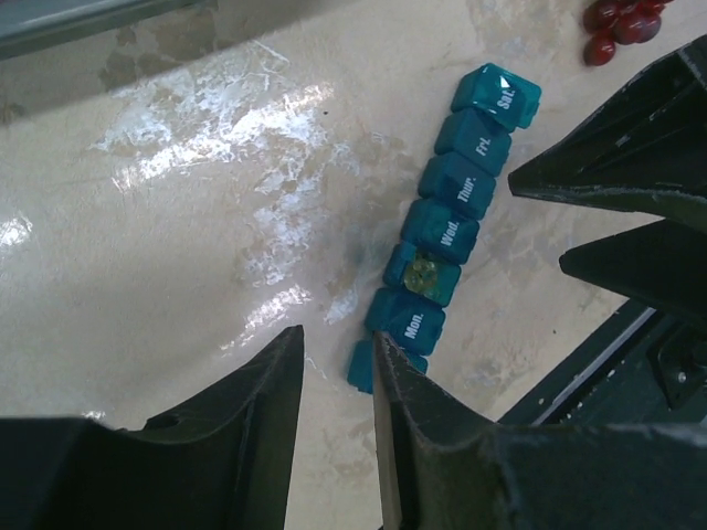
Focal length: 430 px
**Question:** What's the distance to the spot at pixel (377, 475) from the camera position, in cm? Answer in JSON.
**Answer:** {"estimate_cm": 26.7}

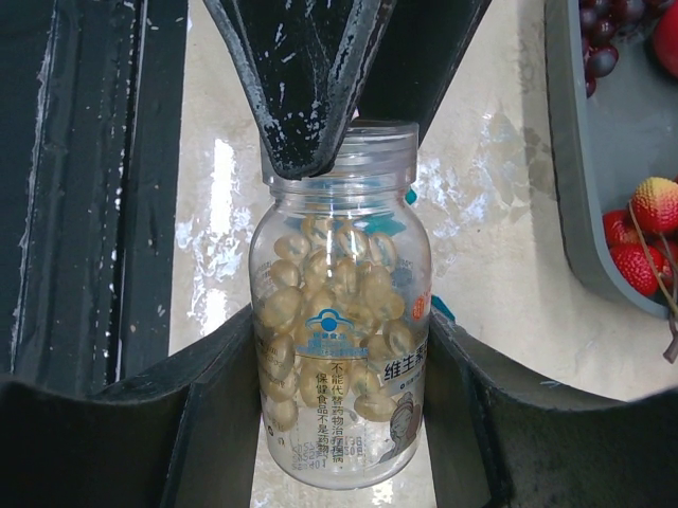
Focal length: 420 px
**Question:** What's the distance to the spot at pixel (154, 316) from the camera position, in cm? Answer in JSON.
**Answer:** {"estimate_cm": 30.6}

